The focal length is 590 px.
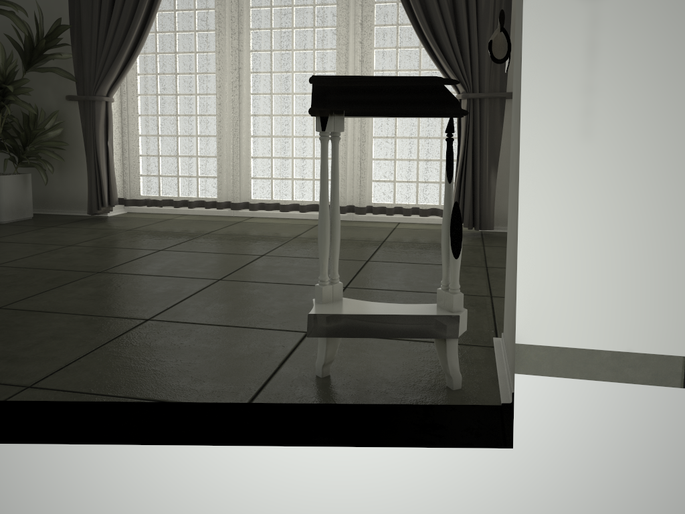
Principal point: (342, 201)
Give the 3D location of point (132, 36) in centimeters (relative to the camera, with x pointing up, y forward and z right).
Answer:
(120, 431, -154)

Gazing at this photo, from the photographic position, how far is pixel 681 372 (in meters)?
1.79

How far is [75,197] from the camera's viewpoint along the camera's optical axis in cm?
488

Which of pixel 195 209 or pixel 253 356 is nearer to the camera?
pixel 253 356

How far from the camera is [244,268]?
2937mm

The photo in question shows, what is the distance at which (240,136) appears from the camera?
175 inches

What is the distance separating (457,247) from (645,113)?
0.74 metres

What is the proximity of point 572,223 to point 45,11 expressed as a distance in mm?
4580

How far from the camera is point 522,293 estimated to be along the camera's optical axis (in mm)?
1859

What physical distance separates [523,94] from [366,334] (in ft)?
2.89

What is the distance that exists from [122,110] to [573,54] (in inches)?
150

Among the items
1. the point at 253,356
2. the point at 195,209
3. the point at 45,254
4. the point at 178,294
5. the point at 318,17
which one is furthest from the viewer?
the point at 195,209

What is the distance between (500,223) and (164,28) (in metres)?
2.90

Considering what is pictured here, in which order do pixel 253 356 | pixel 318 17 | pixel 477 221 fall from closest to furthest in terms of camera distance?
pixel 253 356, pixel 477 221, pixel 318 17

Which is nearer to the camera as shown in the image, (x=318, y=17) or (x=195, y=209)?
(x=318, y=17)

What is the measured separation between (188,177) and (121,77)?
0.89 m

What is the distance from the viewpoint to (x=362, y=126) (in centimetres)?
422

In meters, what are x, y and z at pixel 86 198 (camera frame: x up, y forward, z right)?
(0.02, 4.86, -2.11)

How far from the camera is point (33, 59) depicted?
440 cm

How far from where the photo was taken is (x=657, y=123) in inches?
68.1

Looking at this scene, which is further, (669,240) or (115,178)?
(115,178)

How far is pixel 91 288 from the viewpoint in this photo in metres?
2.51

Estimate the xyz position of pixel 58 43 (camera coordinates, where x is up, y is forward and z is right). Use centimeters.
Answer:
(128, 477, -230)
